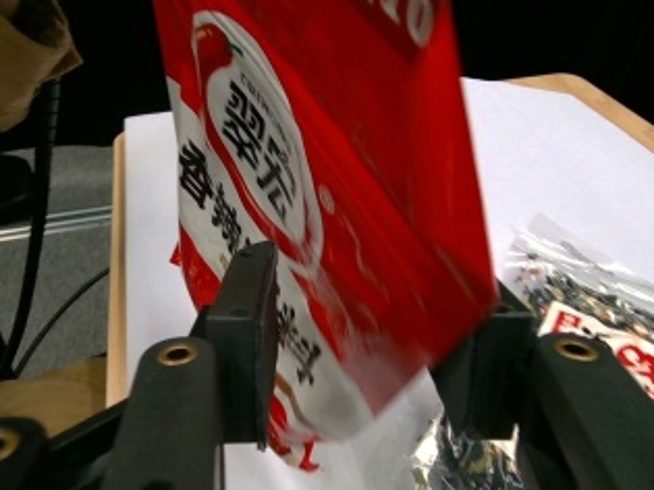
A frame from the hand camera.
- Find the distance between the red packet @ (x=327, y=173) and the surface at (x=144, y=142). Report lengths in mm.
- roughly 407mm
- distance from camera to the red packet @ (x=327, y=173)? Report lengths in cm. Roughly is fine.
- It's about 8cm away.
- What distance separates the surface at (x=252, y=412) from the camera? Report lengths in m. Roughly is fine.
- Estimated at 0.07m.
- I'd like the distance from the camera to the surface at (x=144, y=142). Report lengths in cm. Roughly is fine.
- About 44cm.
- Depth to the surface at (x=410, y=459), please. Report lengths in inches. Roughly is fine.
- It's about 9in away.
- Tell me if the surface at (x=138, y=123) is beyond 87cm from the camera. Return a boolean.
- false
